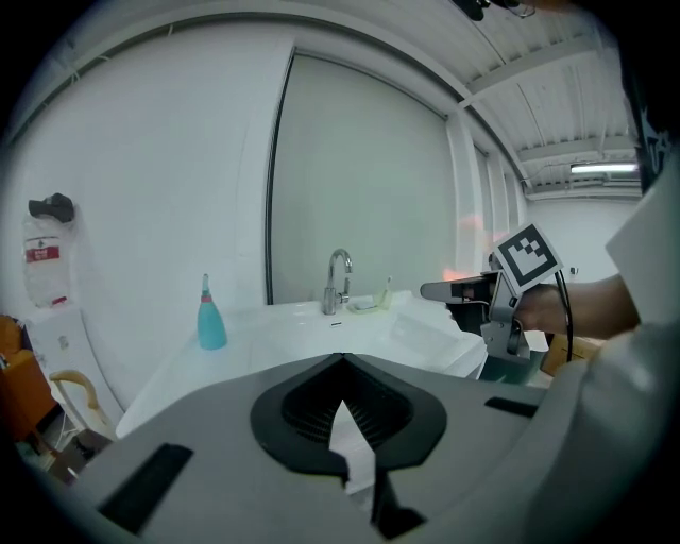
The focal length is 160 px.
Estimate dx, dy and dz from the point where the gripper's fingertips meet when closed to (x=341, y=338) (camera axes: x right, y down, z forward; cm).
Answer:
(-0.3, 20.0, 47.1)

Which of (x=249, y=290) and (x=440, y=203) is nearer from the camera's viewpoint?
(x=249, y=290)

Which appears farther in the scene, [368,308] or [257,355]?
[368,308]

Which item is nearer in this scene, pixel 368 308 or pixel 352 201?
pixel 368 308

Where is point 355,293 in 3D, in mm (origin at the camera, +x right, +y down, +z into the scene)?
(88, 127, 915)

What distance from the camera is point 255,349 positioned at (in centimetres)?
41.3

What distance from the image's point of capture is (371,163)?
87.0 centimetres

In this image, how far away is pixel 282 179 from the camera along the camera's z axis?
2.301 ft

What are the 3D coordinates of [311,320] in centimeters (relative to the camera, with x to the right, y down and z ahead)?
(-10.8, 18.7, 59.5)

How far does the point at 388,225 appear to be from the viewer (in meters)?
0.956

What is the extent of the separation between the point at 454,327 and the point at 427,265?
743 millimetres

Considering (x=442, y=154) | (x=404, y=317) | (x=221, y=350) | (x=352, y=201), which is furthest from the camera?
(x=442, y=154)

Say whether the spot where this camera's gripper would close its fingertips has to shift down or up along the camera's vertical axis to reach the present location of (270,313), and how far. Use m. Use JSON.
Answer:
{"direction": "down", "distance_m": 0.108}

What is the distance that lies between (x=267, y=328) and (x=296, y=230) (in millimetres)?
473

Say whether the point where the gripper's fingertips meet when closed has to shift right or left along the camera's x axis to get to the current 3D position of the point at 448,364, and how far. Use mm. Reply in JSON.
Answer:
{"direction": "right", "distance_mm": 236}

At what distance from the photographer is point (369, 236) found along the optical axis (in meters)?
0.912

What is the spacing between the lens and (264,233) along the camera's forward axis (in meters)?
0.626

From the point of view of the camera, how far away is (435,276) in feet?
3.864

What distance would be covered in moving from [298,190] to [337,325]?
2.164 feet

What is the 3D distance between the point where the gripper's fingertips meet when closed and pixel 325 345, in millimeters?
491

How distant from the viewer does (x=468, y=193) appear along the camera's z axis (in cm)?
114.1

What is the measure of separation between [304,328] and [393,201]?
0.907 metres

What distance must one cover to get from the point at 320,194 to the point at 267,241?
36.0 centimetres

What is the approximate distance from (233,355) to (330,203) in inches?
30.59

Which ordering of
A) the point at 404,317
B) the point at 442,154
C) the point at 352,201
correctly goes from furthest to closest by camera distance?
the point at 442,154
the point at 352,201
the point at 404,317

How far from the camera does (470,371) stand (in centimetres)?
38.8

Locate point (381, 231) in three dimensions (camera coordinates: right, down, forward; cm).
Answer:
(25.4, -24.8, 94.2)
